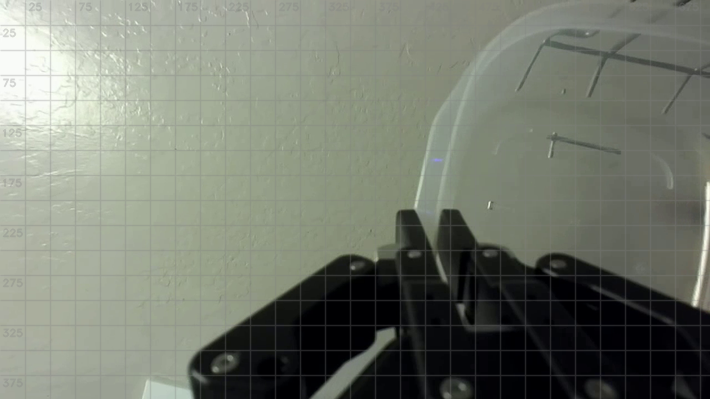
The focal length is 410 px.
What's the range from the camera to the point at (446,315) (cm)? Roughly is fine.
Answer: 9 cm
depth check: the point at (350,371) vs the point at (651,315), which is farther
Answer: the point at (350,371)
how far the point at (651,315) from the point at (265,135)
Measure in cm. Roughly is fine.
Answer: 46 cm
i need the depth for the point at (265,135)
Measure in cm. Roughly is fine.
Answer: 51 cm
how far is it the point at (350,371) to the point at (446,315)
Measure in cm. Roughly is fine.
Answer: 44 cm
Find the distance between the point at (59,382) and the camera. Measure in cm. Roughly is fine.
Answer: 49 cm
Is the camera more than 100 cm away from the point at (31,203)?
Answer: nope
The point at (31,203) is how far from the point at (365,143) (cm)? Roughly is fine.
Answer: 42 cm
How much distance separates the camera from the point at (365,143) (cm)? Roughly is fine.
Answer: 50 cm
